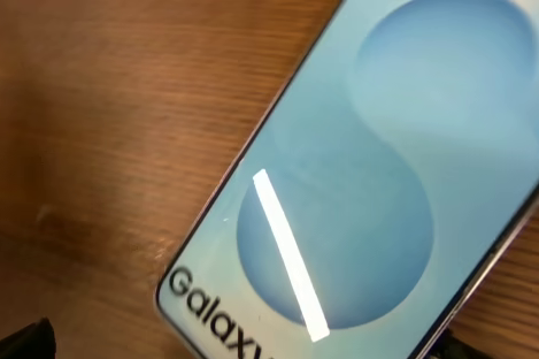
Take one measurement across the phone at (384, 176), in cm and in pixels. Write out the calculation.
True size ≈ 7.1 cm
Endpoints: (275, 102), (499, 254)
Size in pixels = √((499 − 275)² + (254 − 102)²) = 271 px
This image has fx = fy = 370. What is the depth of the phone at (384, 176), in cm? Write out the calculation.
Depth = focal length × true size / size in pixels = 370 × 7.1 / 271 = 9.7 cm
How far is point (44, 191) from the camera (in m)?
0.145
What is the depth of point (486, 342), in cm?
9.8
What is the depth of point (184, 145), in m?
0.129
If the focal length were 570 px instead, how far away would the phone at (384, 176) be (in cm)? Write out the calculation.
Depth = focal length × true size / size in pixels = 570 × 7.1 / 271 = 14.9 cm
